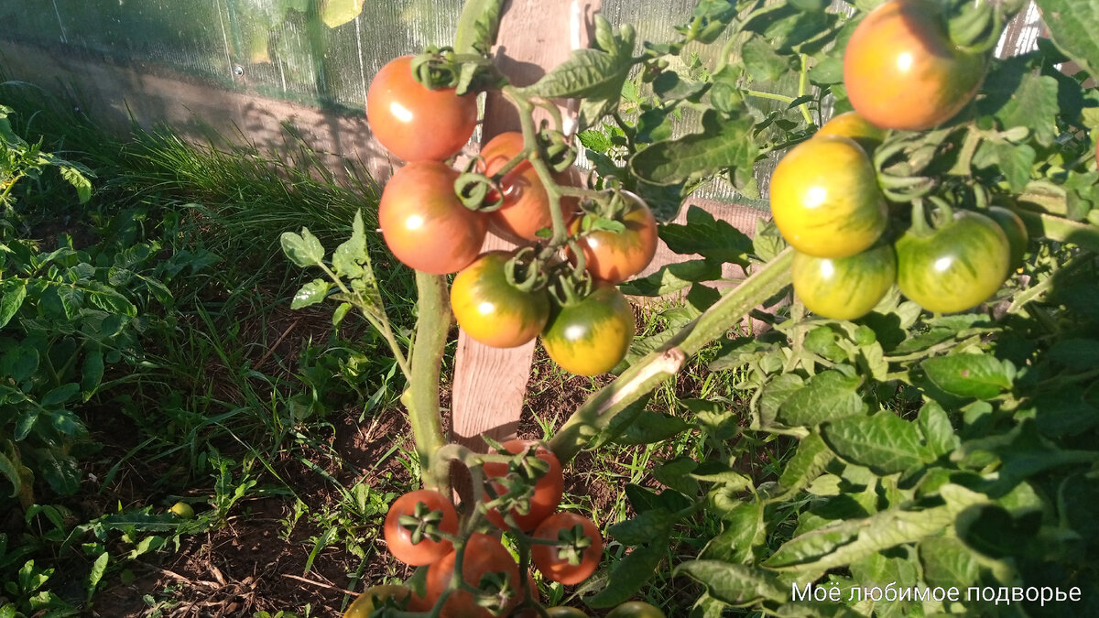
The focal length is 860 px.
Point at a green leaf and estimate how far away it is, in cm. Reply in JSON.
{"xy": [698, 152], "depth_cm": 45.3}
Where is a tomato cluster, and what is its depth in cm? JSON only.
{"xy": [516, 219], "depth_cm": 45.7}
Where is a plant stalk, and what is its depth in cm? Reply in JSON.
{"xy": [669, 357], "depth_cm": 50.1}
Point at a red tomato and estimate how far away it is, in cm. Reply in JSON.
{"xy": [418, 114], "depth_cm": 44.2}
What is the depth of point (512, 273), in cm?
45.3
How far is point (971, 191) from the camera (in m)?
0.410
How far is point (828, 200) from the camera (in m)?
0.375
